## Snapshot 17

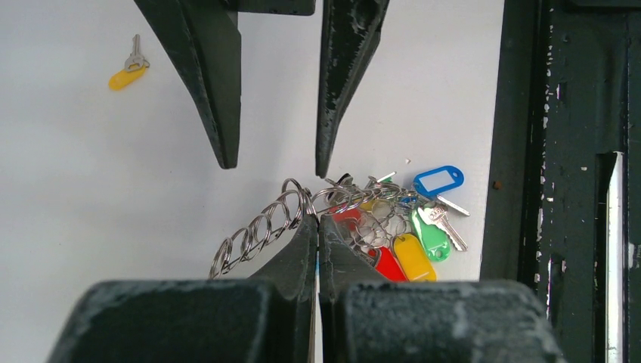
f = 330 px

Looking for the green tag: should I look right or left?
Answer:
right
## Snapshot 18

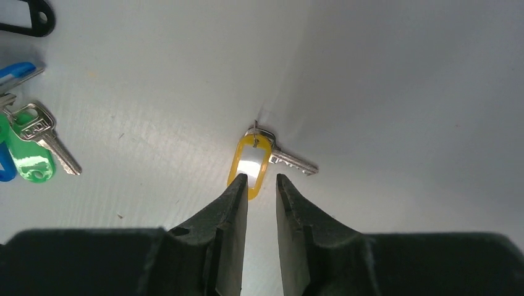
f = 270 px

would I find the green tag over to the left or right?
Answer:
left
